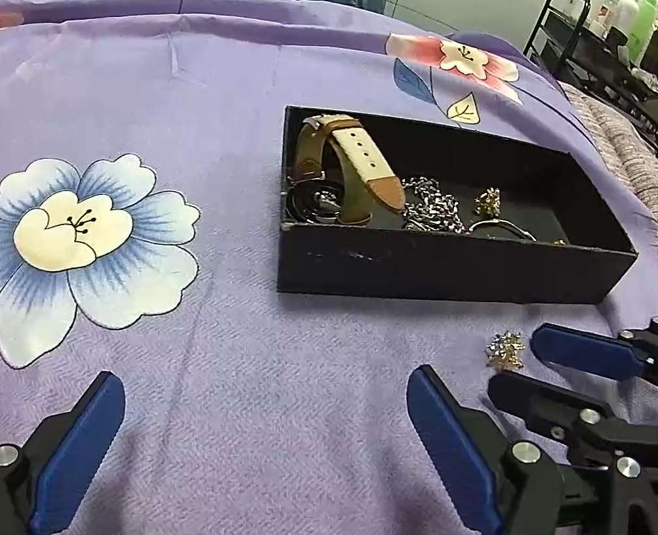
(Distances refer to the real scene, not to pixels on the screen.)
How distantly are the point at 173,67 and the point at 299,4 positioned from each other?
0.20 meters

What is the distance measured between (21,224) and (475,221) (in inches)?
10.21

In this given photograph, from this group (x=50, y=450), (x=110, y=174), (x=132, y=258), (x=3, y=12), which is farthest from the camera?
(x=3, y=12)

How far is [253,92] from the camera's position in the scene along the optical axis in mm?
289

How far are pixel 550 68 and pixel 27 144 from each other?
95.2 cm

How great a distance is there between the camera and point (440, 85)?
33.5 cm

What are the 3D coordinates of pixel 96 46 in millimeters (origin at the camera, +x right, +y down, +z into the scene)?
(-223, -223, 306)

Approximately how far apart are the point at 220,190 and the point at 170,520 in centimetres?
16.6

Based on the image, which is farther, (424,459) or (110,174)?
(110,174)

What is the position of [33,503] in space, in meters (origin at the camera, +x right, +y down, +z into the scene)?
(-0.055, 0.047, 0.052)

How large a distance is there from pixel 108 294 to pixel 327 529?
0.13 metres

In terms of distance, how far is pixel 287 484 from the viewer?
123 mm

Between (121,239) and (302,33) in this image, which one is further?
(302,33)

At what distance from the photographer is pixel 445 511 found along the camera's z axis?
0.407ft

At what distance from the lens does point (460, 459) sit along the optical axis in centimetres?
8.2

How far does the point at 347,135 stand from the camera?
166 millimetres

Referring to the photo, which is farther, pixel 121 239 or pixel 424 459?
pixel 121 239

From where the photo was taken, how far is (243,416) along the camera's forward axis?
0.14 meters

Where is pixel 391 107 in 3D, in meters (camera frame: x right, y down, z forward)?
(0.054, -0.129, 0.308)

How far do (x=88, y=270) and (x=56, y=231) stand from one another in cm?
3.6

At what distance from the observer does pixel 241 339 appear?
158 millimetres

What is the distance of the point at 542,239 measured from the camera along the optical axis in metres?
0.24

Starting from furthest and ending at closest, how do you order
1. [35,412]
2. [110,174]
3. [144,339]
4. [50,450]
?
[110,174] → [144,339] → [35,412] → [50,450]
